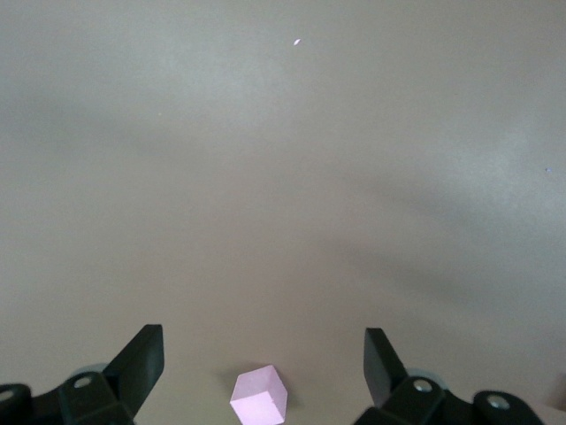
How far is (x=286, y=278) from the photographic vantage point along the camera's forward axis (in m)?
0.51

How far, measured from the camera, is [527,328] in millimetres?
493

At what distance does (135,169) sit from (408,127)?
381 millimetres

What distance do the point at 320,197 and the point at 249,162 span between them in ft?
0.36

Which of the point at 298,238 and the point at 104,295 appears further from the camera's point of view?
the point at 104,295

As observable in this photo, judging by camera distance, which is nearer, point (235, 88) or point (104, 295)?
point (235, 88)

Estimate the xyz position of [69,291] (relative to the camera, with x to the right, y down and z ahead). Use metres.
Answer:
(-0.354, 0.123, 0.556)

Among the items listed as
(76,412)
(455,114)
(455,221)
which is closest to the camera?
(76,412)

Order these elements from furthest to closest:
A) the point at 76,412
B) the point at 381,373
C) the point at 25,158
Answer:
the point at 25,158
the point at 381,373
the point at 76,412

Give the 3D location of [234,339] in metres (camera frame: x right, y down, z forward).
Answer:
(-0.082, 0.197, 0.547)

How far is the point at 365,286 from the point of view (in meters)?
0.50

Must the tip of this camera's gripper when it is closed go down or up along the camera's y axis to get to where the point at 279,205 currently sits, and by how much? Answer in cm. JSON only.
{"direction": "up", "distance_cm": 7.7}

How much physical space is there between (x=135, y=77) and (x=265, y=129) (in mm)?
190

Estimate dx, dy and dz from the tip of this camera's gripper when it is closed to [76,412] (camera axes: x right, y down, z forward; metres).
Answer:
(-0.045, -0.011, -0.074)

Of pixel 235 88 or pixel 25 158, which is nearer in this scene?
pixel 235 88

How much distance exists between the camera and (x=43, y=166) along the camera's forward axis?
1.659ft

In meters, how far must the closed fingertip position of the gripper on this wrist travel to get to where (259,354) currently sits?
0.42

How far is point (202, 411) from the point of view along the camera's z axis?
59.0 cm

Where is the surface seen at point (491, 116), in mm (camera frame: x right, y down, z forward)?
(259, -126, 428)

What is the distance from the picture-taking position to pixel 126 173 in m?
0.50

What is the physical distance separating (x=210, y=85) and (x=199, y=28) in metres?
0.07

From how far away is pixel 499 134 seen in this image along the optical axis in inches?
17.01

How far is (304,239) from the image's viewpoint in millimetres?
494

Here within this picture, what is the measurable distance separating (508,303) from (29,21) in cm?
76.6

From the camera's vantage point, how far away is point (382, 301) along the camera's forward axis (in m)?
0.51

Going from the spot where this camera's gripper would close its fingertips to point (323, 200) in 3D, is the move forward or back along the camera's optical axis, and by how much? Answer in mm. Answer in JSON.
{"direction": "forward", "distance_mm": 313}
